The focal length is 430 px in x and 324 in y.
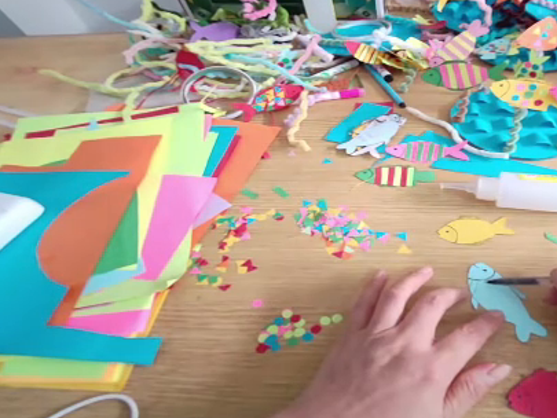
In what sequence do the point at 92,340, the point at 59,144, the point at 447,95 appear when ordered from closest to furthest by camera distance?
the point at 92,340
the point at 447,95
the point at 59,144

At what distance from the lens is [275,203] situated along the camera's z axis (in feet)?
1.367

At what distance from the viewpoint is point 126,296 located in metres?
0.384

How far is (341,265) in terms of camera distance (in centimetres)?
35.6

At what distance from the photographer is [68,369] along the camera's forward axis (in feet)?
1.184

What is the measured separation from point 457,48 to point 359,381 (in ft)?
1.299

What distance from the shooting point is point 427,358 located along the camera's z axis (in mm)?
247

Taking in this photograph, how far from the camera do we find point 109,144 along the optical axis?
0.510 meters

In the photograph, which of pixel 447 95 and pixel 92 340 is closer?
pixel 92 340

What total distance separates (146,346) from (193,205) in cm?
15.4

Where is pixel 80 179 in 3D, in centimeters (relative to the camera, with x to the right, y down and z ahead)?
(-18.7, -4.2, 48.4)

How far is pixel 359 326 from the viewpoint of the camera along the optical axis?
28.7 centimetres

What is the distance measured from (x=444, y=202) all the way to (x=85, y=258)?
31.1 centimetres

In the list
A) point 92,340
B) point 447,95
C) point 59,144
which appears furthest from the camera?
point 59,144

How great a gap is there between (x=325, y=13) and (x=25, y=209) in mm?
477

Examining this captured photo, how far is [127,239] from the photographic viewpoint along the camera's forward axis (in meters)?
0.419

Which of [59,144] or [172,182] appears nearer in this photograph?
[172,182]

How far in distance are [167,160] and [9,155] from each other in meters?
0.192

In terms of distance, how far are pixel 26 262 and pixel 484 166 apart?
1.361 feet

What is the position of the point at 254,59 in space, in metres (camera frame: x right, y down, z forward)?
(-0.028, -0.237, 0.514)

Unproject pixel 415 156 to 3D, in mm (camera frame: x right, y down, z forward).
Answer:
(138, -70, 412)

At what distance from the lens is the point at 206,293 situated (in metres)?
0.374
